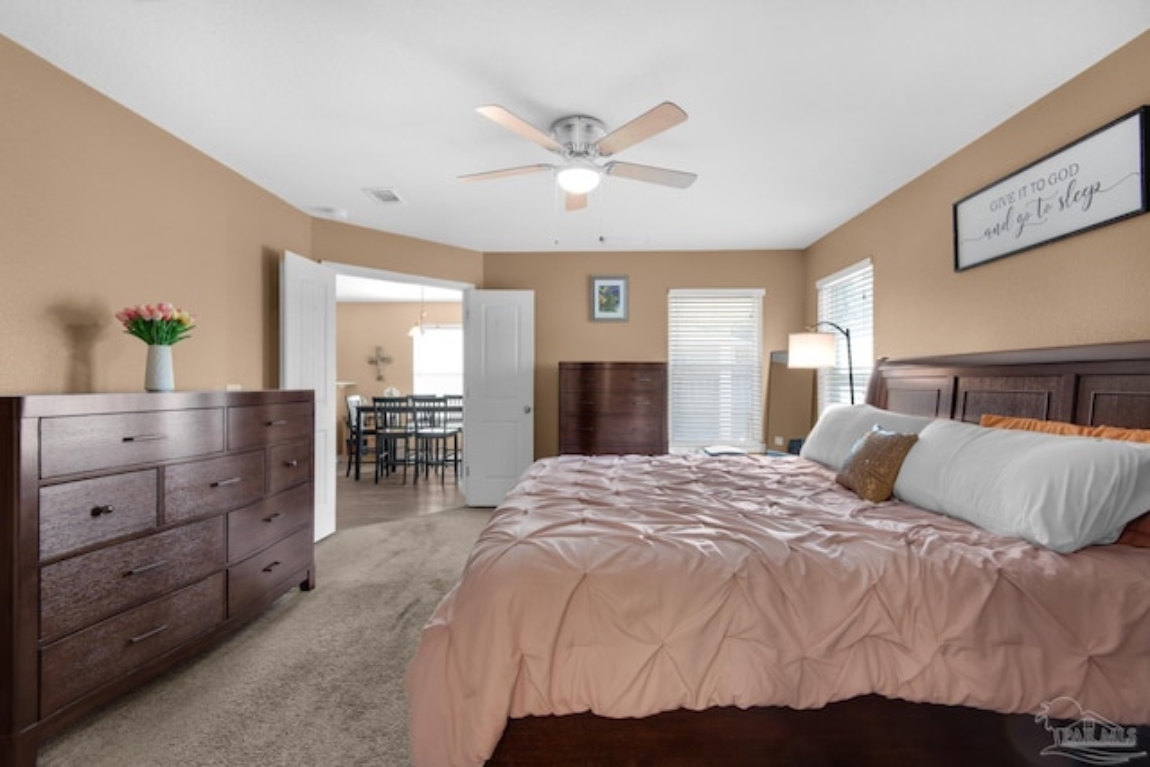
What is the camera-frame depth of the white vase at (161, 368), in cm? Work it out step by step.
Opposite edges: (159, 344), (159, 392)
Actual size across the line of sight ≈ 20.4 cm
Size in pixels = 392 - 344 = 48 px
Focal length ≈ 500 px
Depth = focal length · actual size / size in pixels = 500 · 20.4 / 48 = 212.5 cm
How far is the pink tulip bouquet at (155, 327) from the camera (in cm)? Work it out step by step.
Opposite edges: (122, 329), (194, 320)
Actual size across the line of sight ≈ 31.1 cm
Size in pixels = √((194 - 122)² + (329 - 320)²) = 73 px
Depth = focal length · actual size / size in pixels = 500 · 31.1 / 73 = 213.0 cm
